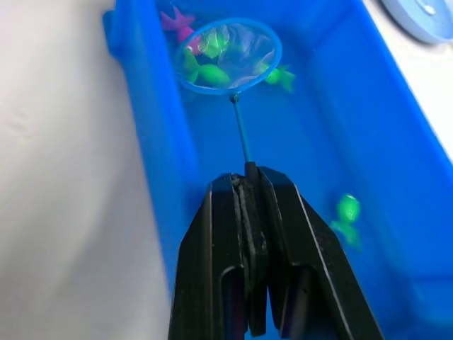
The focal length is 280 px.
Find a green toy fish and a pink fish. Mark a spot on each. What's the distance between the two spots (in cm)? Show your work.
Green toy fish: pixel (213, 74), depth ≈ 19.7 cm
Pink fish: pixel (180, 24), depth ≈ 21.7 cm
Offset in the image plane ≈ 5.4 cm
Depth offset = 21.7 - 19.7 = 2.0 cm
Distance = sqrt(offset in the image plane^2 + depth offset^2) = sqrt(5.4^2 + 2.0^2) = 5.8 cm
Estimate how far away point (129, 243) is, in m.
0.157
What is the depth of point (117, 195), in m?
0.165
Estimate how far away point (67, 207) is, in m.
0.152
